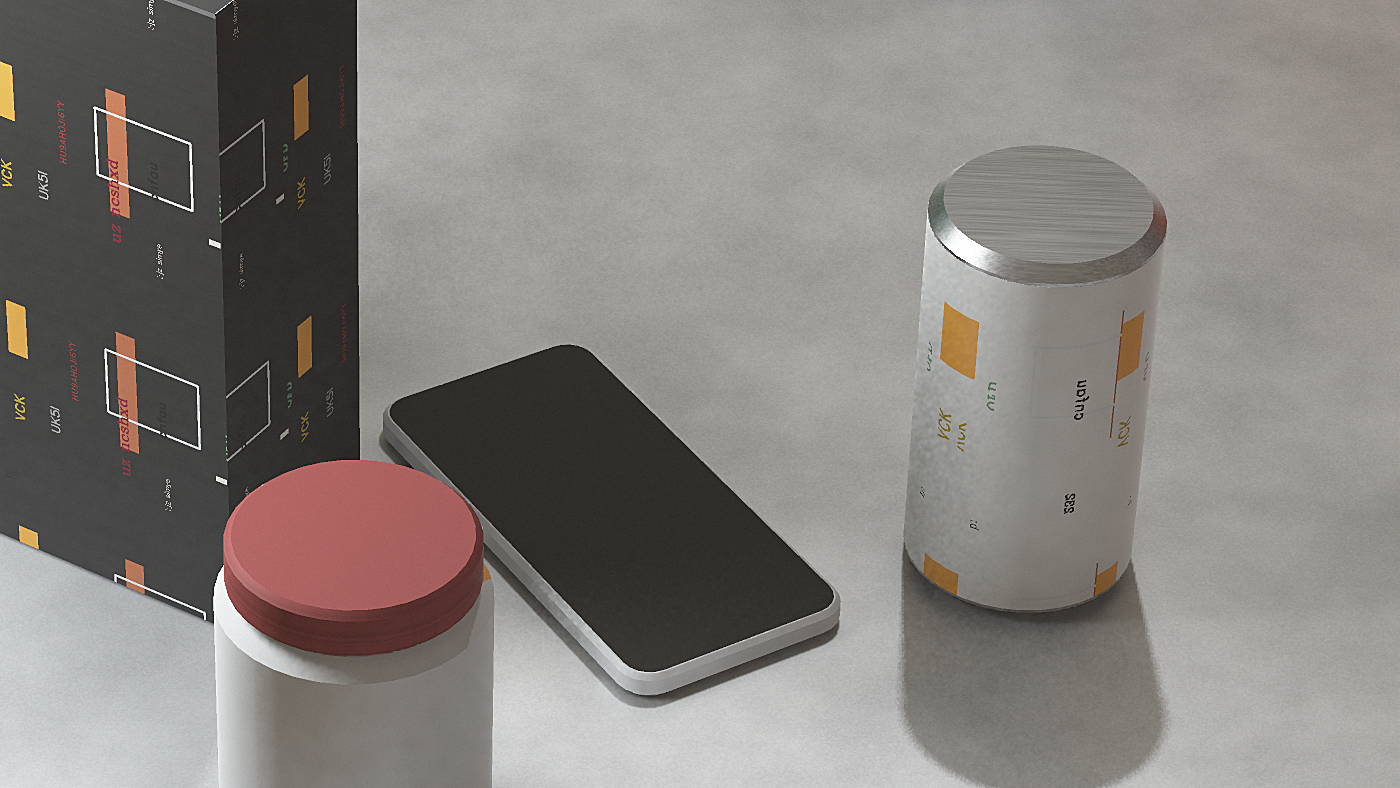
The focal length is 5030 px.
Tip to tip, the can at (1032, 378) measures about 0.13 m.
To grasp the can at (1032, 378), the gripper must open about 0.06 m.
